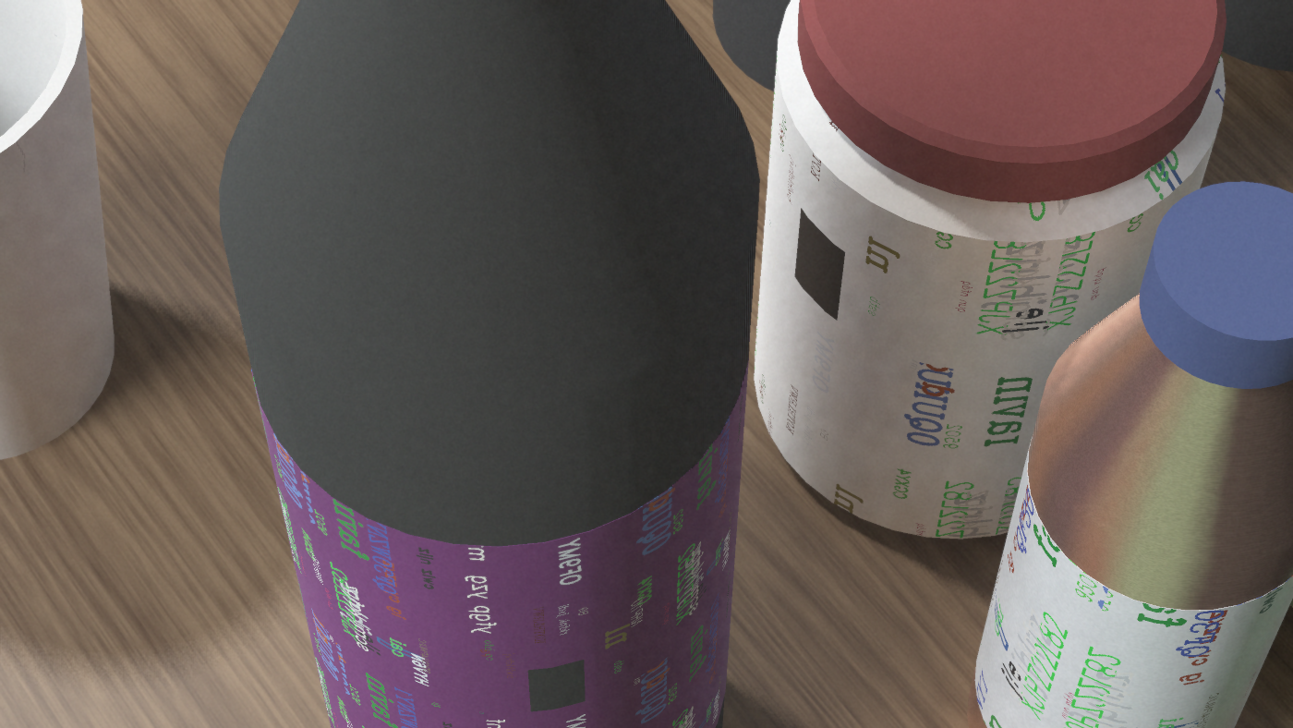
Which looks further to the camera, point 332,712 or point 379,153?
point 332,712

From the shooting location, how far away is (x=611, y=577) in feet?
1.244

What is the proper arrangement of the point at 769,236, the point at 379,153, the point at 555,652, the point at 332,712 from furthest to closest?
the point at 769,236, the point at 332,712, the point at 555,652, the point at 379,153

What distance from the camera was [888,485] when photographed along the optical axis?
51.9 cm

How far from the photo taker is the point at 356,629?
0.401 m

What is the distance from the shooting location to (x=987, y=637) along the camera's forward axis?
0.485 m

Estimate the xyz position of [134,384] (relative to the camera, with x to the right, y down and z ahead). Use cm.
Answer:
(-11.3, 0.5, 55.8)

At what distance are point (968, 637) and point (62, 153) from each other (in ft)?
0.681

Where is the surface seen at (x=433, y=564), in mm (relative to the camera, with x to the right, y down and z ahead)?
(-31, 29, 370)

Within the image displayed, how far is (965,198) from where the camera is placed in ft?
1.457

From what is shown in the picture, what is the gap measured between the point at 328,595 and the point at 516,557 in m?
0.048

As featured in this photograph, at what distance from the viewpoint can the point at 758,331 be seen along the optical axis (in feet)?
1.758

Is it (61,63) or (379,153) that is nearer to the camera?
(379,153)

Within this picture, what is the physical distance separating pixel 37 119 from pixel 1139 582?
215 mm

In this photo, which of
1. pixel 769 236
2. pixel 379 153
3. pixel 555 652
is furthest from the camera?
pixel 769 236

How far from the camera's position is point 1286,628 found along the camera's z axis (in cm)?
52.6

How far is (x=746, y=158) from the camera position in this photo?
1.153 feet

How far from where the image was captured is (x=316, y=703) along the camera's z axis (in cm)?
51.5

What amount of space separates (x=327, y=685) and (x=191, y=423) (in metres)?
0.125

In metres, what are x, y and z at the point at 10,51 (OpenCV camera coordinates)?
(-0.131, -0.064, 0.521)

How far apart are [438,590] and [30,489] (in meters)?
0.195

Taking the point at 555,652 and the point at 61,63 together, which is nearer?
the point at 555,652

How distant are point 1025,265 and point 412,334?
157 mm
